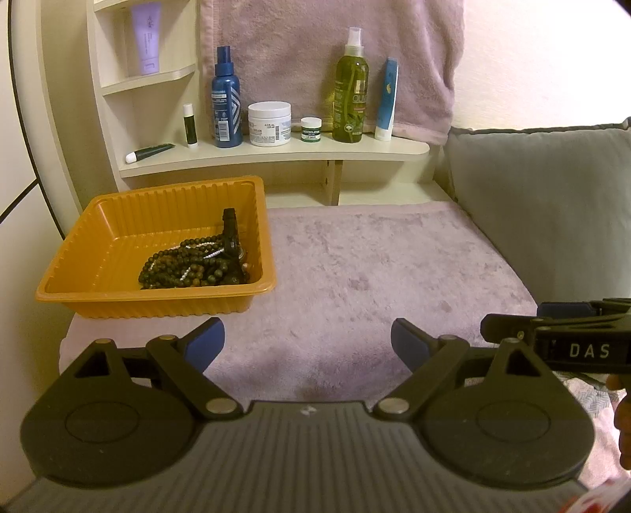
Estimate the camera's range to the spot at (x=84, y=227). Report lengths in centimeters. Its depth is about 31.3 cm.
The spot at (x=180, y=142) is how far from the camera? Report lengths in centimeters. The camera is 43.4 cm from the spot at (x=180, y=142).
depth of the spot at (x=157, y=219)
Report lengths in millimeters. It's roughly 389 mm from the lens.
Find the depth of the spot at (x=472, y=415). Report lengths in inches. About 1.9 in from the camera.
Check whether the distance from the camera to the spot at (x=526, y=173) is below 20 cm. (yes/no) no
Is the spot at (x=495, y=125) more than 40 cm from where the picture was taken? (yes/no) yes
